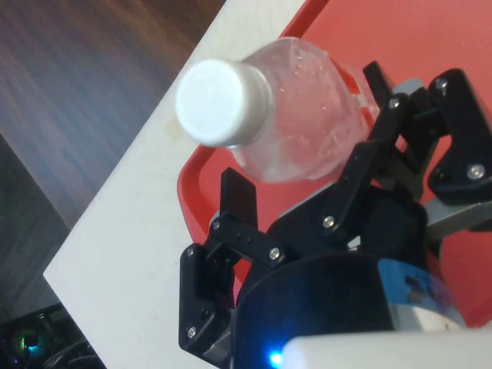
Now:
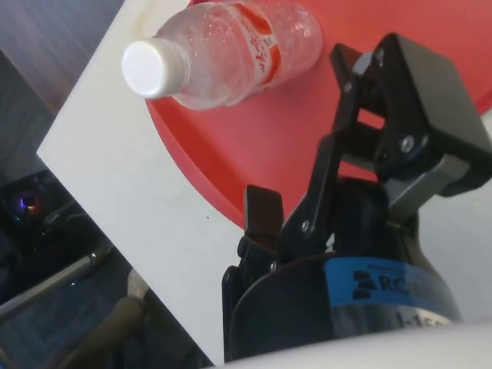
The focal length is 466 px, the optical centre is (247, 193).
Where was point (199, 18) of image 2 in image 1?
[286, 48]
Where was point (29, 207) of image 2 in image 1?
[30, 348]
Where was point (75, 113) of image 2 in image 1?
[95, 225]
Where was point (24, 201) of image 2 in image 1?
[25, 340]
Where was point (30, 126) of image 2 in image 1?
[44, 260]
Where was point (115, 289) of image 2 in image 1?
out of view
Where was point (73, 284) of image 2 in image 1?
out of view
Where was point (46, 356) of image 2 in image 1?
out of view
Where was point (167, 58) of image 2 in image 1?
[248, 79]
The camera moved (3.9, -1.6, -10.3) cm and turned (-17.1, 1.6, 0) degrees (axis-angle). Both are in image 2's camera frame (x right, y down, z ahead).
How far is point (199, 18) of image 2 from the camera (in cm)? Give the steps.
Same point in image 1: (286, 48)
Lens distortion: small
Without the rotation = (286, 48) rotated by (17.1, -1.6, 0) degrees = (278, -125)
Shift in y = -125 - 18 = -143 px
Pixels from centre = -125 - 193 = -318 px
Depth = (focal length * move down - pixels from centre * move ahead) / shift = (466 * (-1.6) - (-318) * (-10.3)) / (-143) = (-745.6 - 3275.4) / (-143) = -4021 / (-143) = 28.1 cm
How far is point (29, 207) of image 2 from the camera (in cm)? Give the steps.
Same point in image 1: (30, 348)
Lens distortion: small
Without the rotation = (30, 348) rotated by (17.1, -1.6, 0) degrees = (26, 205)
Shift in x = 26 - 29 = -3 px, too small to triangulate
Depth by eye: about 144.8 cm
